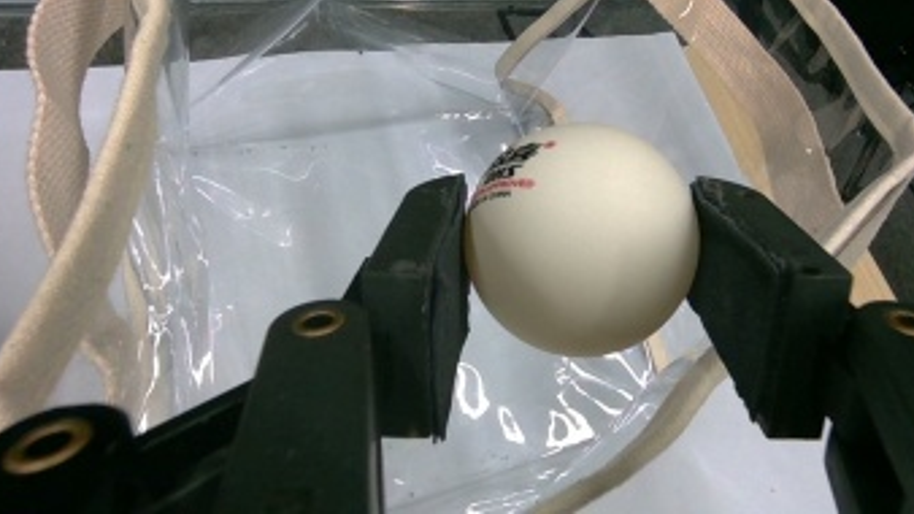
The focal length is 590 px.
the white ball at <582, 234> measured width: 4 centimetres
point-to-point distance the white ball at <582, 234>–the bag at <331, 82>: 31 centimetres
